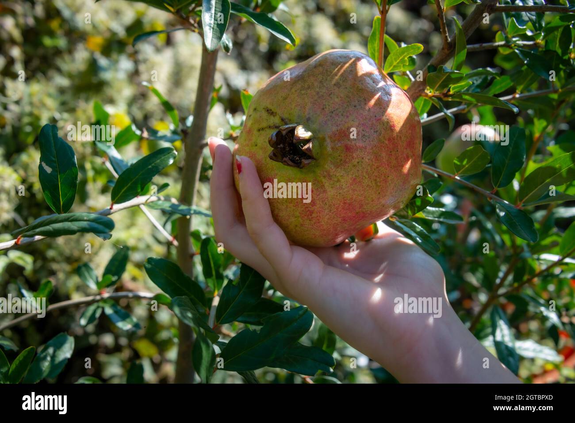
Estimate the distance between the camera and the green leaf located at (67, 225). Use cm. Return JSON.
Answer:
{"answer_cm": 35.3}
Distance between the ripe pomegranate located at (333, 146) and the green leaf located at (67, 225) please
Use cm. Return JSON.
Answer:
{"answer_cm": 14.8}
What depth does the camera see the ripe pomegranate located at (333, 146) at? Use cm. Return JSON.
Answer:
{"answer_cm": 35.1}
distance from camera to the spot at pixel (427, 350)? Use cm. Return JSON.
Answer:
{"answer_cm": 37.4}
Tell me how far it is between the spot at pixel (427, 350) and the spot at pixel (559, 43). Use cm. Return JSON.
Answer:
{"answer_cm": 21.6}
